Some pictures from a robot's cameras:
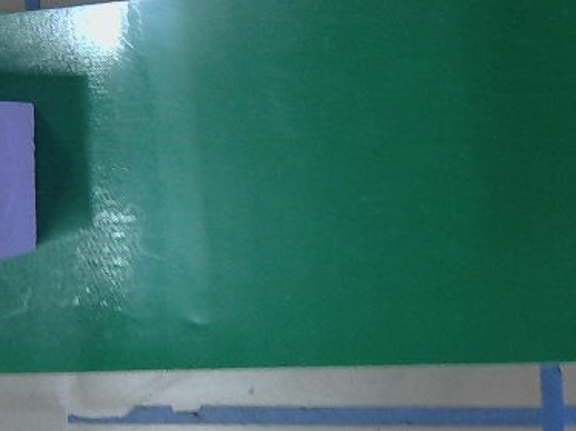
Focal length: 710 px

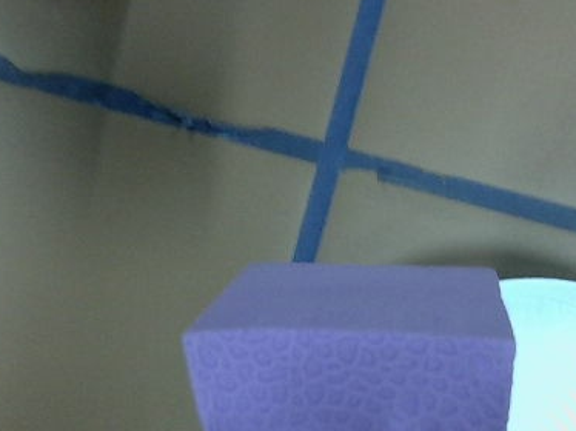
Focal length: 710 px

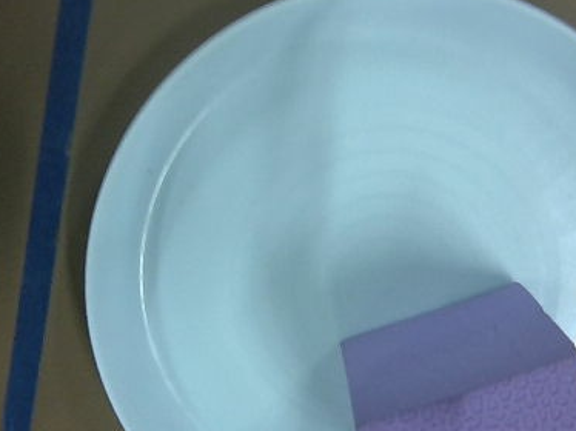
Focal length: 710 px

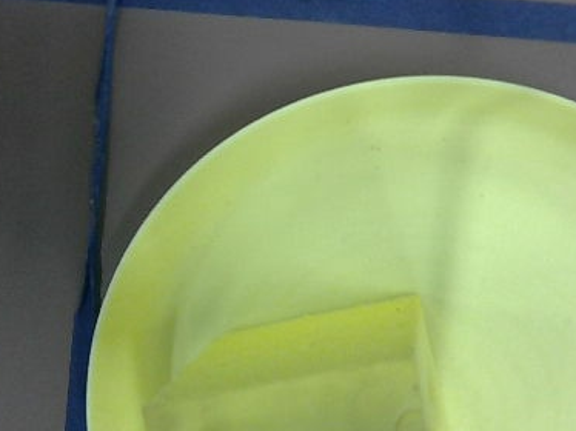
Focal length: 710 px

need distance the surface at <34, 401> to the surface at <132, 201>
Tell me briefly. 74 millimetres or so.
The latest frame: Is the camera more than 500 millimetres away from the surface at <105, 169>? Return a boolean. false
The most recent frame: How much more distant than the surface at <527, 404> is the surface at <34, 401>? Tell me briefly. Something like 33 millimetres.
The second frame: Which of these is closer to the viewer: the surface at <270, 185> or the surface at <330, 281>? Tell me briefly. the surface at <330, 281>
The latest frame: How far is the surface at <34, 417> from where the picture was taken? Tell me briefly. About 233 millimetres.
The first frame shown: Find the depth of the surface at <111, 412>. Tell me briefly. 384 millimetres from the camera.
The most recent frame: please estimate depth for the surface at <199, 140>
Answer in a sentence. That's 214 millimetres.
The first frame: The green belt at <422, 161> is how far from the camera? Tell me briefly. Maybe 267 millimetres.
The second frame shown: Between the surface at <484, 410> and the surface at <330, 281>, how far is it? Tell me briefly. Approximately 43 millimetres.
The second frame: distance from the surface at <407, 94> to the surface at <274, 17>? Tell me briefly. Roughly 63 millimetres in a straight line.
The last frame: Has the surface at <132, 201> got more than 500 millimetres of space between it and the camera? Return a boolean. false
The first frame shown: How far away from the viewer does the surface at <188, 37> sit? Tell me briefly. Close to 279 millimetres.
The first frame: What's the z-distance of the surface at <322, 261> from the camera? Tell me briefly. Approximately 278 millimetres.
